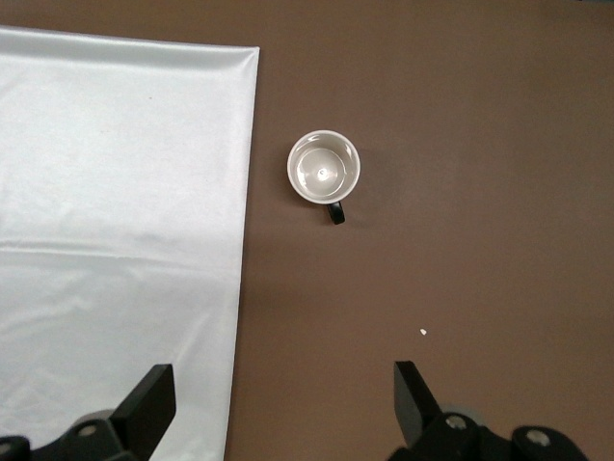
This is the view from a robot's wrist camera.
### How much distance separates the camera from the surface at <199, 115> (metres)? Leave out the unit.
0.561

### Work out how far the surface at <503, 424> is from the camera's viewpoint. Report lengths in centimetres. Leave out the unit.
58.7

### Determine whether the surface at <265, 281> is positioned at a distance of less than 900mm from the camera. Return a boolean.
true

